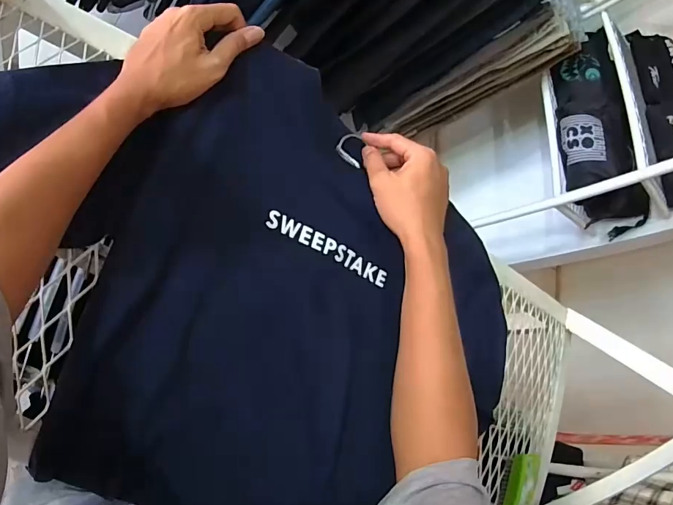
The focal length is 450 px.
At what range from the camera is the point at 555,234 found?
4.989 ft

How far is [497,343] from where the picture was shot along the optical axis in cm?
57.4

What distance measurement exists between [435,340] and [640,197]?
1.12 meters

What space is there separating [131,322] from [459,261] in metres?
0.39

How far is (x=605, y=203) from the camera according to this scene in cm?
117.0

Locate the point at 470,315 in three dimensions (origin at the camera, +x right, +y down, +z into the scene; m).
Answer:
(0.163, 0.078, 0.528)

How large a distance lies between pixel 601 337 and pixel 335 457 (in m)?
0.49

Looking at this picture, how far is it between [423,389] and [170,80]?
1.141ft

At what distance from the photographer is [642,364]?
55.0cm

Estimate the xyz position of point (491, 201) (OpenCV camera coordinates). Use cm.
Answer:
(69.1, -21.3, 190.6)

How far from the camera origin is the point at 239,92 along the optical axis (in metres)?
0.39

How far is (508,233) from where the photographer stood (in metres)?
1.66

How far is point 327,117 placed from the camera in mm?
465

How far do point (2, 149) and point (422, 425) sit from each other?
44.5cm

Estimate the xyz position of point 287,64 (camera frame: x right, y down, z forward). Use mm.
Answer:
(-45, -187, 420)

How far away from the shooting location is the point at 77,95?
0.34 m

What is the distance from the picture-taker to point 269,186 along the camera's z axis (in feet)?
1.35
